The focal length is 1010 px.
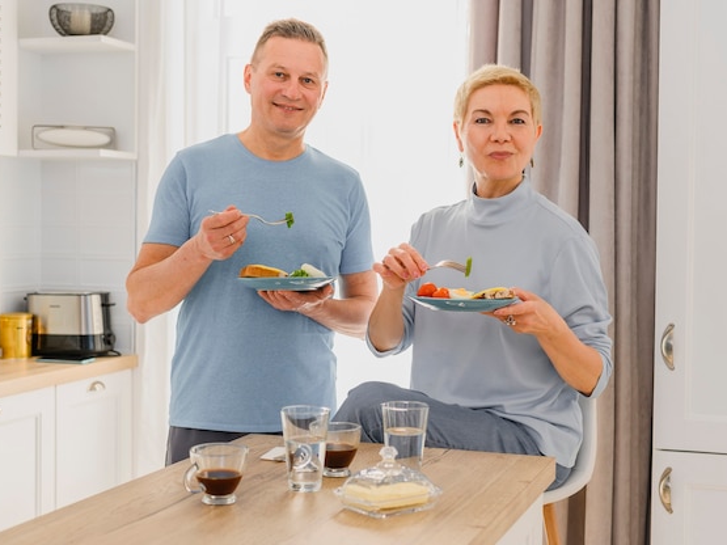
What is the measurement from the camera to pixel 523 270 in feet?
7.11

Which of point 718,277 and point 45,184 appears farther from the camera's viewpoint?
point 45,184

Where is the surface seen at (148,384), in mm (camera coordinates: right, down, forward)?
(-837, 437, 3909)

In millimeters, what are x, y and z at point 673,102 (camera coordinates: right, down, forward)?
(896, -490, 2917)

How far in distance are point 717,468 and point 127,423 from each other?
221 centimetres

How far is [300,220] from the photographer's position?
2.52 meters

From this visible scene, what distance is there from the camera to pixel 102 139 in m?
3.85

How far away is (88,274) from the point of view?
4.02 m

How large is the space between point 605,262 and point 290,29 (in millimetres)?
1307

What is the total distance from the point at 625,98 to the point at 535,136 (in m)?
1.06

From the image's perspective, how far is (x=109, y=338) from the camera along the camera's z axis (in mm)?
3883

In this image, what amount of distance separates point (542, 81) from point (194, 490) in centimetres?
212

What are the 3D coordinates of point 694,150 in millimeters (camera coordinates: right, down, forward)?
(948, -350, 2890)

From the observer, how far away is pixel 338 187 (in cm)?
260

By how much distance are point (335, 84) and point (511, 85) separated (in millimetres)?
1618

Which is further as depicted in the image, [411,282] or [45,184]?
[45,184]

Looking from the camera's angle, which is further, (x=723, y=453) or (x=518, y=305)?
(x=723, y=453)

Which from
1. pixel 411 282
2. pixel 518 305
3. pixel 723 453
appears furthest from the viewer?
pixel 723 453

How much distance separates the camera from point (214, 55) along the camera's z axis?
392 cm

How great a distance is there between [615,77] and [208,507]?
2236 millimetres

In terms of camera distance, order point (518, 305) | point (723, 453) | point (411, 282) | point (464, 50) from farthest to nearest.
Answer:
point (464, 50), point (723, 453), point (411, 282), point (518, 305)

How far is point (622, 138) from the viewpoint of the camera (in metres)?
3.22

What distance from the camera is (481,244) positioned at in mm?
2250
